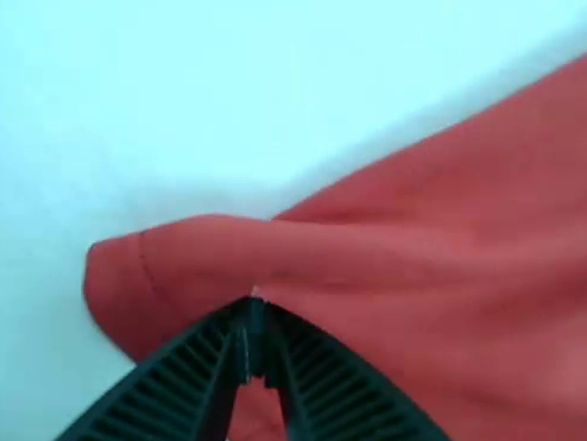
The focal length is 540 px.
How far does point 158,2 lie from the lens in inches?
4.75

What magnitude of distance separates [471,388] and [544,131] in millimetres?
71

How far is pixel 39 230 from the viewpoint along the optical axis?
0.459 ft

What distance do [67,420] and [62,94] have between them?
0.10 metres

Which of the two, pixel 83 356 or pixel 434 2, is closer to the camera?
pixel 434 2

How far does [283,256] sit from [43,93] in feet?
0.23

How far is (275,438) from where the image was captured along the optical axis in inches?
6.27

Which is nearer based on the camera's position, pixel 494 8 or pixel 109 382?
pixel 494 8

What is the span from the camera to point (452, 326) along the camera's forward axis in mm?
141

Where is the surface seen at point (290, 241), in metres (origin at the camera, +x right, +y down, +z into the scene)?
(-0.001, 0.005, 0.131)

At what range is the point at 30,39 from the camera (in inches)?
4.88

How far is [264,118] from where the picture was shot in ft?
0.42

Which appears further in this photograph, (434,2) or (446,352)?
(446,352)

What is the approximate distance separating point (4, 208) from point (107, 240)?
1.07 inches

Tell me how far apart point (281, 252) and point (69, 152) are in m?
0.06

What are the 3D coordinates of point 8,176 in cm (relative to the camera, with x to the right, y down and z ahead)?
(-7.1, -1.1, 13.5)

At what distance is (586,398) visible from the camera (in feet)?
0.48

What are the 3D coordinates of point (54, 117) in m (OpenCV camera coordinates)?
(-0.057, -0.025, 0.130)

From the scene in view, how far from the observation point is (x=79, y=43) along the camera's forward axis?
0.12 metres

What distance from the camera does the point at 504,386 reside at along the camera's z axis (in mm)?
147

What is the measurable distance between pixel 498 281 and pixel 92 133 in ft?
0.35
